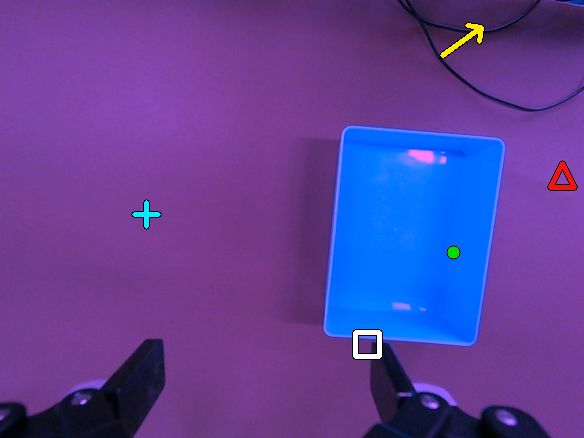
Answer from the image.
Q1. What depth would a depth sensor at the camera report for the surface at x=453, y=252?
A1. Maybe 63.0 cm.

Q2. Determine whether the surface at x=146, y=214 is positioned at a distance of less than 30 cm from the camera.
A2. no

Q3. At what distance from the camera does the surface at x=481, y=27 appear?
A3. Depth: 58.8 cm.

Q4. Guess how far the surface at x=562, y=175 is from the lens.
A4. 61.7 cm, roughly.

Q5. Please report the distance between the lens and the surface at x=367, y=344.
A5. I'd estimate 65.5 cm.

